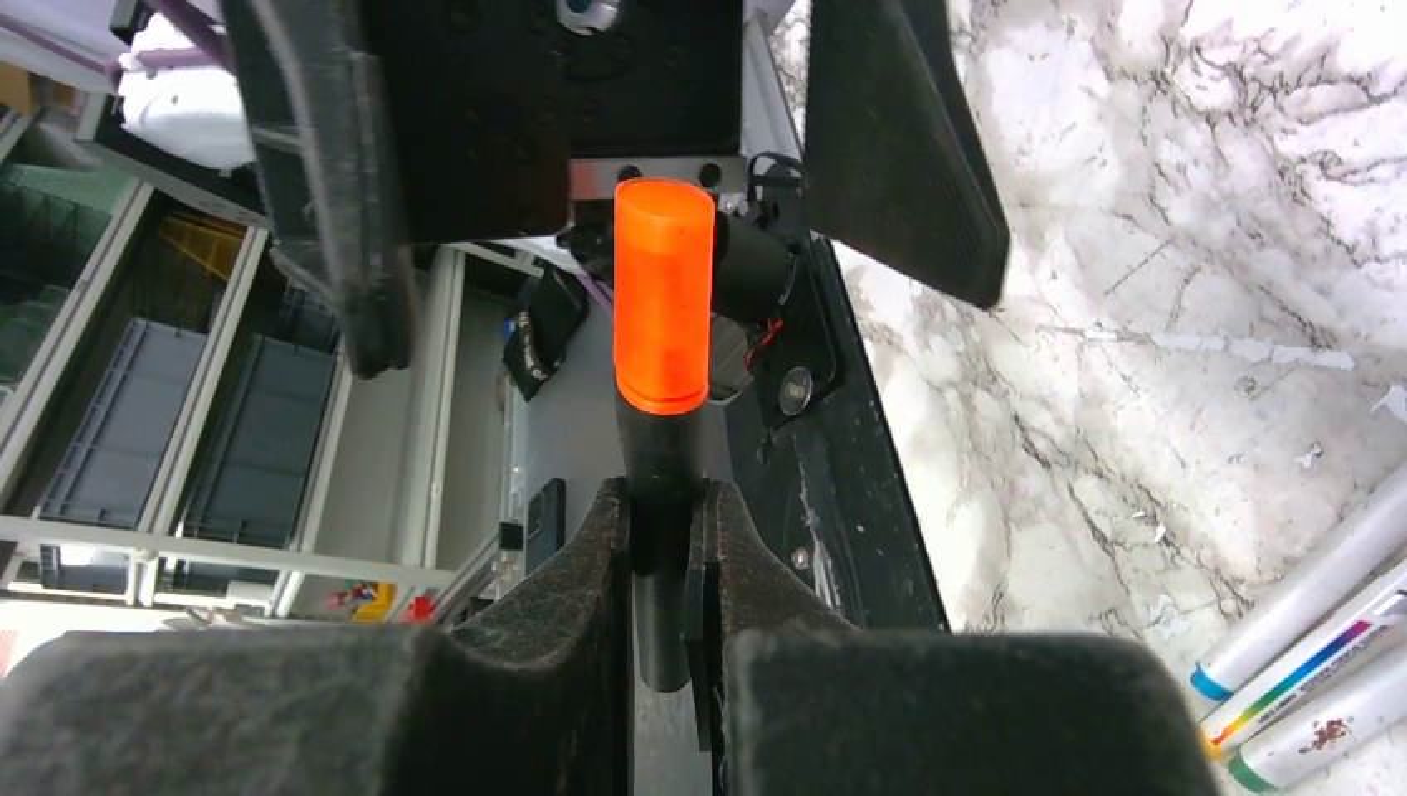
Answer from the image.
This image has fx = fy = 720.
Operator: Of two statements, 'the blue cap near (1208, 689) is left of the centre' and 'the blue cap near (1208, 689) is right of the centre', which is true, the first or the second?
Robot: The second
Operator: Viewed upside down, would the blue cap near (1208, 689) look lower in the photo than the orange cap near (661, 206)?
Robot: No
Operator: If a zoomed-in crop is centered on the blue cap near (1208, 689) and I want it on the orange cap near (661, 206) instead, which way do I slide the crop, left or right?
Robot: Left
Operator: If the blue cap near (1208, 689) were picked up and set down right beside the orange cap near (661, 206), would it have moved mostly away from the camera or toward the camera?
Robot: Toward the camera
